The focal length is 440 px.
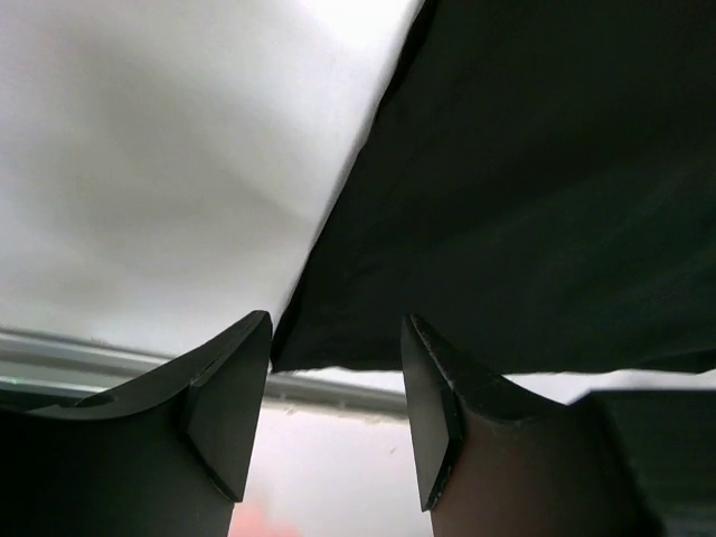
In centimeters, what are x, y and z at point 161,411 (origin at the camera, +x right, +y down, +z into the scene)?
(-3.0, 2.2, 6.9)

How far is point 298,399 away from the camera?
12.24 inches

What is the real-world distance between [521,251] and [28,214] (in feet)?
0.775

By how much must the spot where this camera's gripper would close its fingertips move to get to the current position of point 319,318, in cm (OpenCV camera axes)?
(-1.3, 0.9, 10.1)

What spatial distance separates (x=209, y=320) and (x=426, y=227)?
0.124 metres

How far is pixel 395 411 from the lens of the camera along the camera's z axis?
0.360 meters

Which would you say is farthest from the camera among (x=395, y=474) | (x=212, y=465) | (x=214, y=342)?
(x=395, y=474)

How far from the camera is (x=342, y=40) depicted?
0.152m

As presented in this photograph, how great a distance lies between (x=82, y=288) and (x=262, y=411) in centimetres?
14.9

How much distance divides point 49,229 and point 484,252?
0.206 metres

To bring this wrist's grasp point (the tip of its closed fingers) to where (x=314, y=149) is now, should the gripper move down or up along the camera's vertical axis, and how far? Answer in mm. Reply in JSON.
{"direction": "up", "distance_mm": 67}

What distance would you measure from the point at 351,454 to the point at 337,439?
1.52 inches

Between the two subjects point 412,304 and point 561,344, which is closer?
point 412,304

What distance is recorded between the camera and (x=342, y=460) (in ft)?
1.282

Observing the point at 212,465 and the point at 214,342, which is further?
the point at 214,342

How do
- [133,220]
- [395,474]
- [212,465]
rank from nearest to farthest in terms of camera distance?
[212,465] < [133,220] < [395,474]

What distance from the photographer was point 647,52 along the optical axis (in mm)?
180

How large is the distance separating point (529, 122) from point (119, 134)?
16.5 centimetres

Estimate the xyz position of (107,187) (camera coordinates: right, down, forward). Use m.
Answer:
(-0.094, -0.033, 0.168)

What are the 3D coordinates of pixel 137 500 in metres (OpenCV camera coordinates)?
(-0.032, 0.034, 0.064)

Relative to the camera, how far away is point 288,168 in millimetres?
182

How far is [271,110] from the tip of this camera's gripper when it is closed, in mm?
82

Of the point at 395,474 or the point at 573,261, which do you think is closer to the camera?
the point at 573,261

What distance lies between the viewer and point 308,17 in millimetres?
144

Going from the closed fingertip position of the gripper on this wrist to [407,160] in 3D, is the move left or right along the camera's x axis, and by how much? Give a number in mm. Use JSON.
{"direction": "right", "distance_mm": 30}

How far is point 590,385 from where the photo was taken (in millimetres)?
421

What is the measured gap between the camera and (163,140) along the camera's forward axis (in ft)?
0.528
